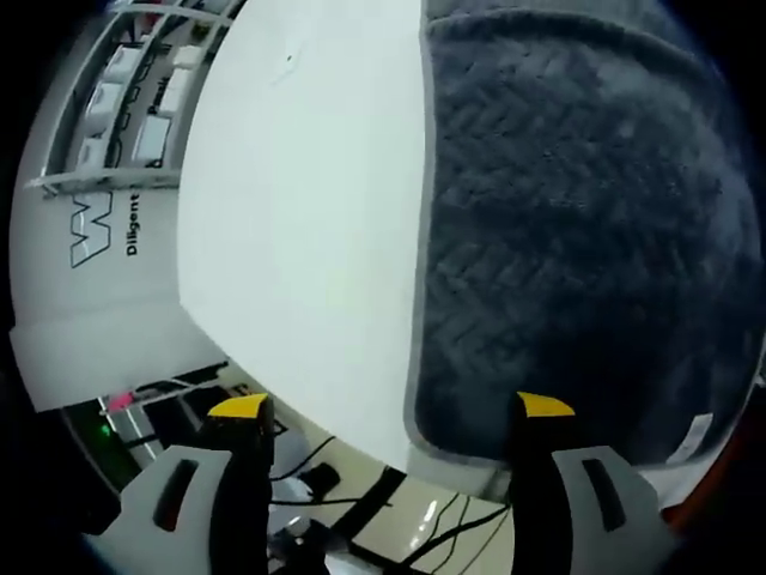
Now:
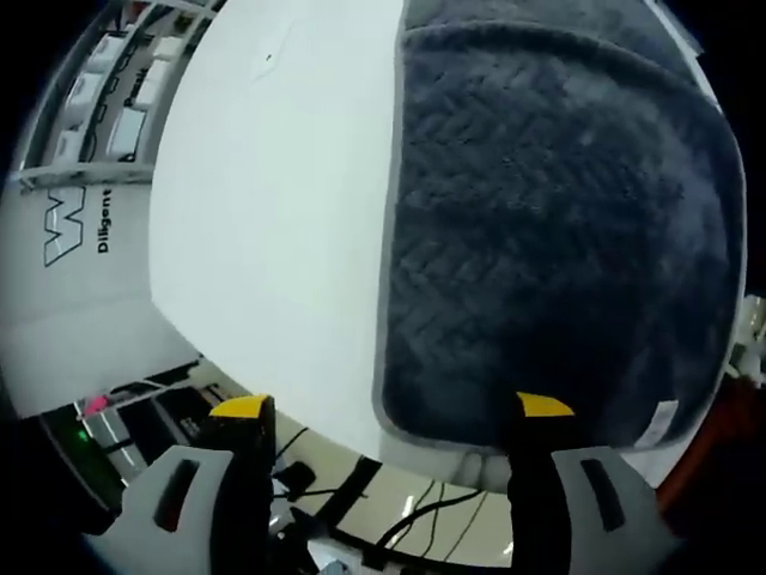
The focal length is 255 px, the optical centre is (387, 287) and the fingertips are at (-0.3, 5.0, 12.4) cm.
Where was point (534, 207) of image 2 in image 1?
[580, 205]
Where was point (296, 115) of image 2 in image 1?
[322, 114]
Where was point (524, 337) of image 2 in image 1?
[566, 344]
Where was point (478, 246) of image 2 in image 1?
[520, 247]
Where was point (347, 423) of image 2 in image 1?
[376, 434]
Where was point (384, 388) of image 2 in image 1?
[417, 403]
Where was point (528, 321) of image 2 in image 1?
[571, 328]
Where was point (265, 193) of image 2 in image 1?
[293, 195]
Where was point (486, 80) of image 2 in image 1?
[518, 70]
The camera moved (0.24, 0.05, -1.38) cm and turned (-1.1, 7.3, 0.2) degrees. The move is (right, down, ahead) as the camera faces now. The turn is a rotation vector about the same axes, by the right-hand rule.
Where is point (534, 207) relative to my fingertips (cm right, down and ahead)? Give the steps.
Same point in image 1: (580, 205)
Lens distortion: too large to triangulate
Depth ≈ 13.5 cm
Right of the camera ≈ 9.3 cm
Down from the camera ≈ -5.0 cm
Offset = (right, down, depth) − fingertips = (9.3, -5.0, 13.5) − (-0.3, 5.0, 12.4) = (9.6, -10.0, 1.1) cm
Between the fingers? no
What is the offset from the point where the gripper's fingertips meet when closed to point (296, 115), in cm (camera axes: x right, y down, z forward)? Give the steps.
Same point in image 1: (322, 114)
Lens distortion: too large to triangulate
Depth ≈ 21.2 cm
Right of the camera ≈ -9.6 cm
Down from the camera ≈ -18.2 cm
Offset = (right, down, depth) − fingertips = (-9.6, -18.2, 21.2) − (-0.3, 5.0, 12.4) = (-9.3, -23.2, 8.8) cm
Between the fingers? no
